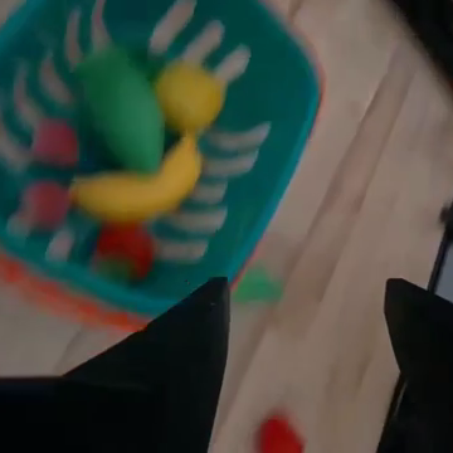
Which of the banana or the green pod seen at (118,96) sits with a smaller gap to the image's upper border?
The green pod.
Is the green pod lost if only the right half of the frame is kept?
Yes.
To move the banana closer to the middle of the picture, which way would it have to go, right or left?
Right.
